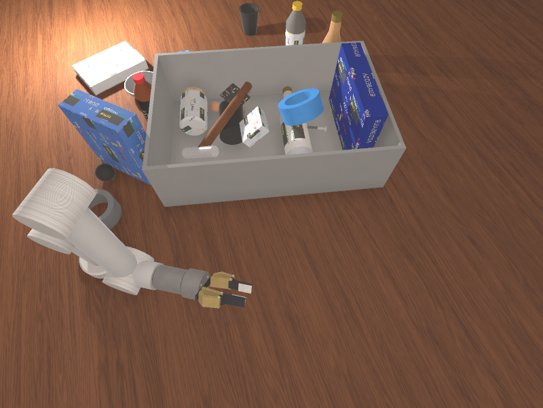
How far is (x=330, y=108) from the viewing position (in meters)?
1.01

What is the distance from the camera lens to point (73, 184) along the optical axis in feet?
1.54

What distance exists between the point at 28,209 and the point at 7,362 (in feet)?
1.47

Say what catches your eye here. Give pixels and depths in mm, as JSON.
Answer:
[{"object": "jar", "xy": [193, 111], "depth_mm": 894}, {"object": "ball", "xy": [105, 172], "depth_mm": 838}, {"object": "book", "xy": [110, 67], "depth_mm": 1054}, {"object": "box", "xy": [254, 126], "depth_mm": 806}]

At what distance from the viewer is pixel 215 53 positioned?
89.0cm

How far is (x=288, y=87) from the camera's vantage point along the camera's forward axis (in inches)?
38.72

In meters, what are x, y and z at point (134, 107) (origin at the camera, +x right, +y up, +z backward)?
(-0.443, 0.311, -1.013)

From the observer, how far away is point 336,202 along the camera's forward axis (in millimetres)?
848

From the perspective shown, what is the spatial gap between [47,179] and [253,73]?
67.8cm

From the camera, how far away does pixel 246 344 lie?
0.68 metres

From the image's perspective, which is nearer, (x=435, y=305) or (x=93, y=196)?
(x=93, y=196)

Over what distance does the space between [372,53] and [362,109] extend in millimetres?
542

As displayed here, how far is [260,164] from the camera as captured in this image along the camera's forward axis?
71.9cm

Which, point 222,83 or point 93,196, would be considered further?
point 222,83

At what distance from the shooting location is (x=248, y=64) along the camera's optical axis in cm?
93.5

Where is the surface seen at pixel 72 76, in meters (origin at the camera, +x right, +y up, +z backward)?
(-0.689, 0.440, -1.083)

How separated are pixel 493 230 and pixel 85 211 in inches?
36.56

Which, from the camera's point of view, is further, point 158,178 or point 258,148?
point 258,148
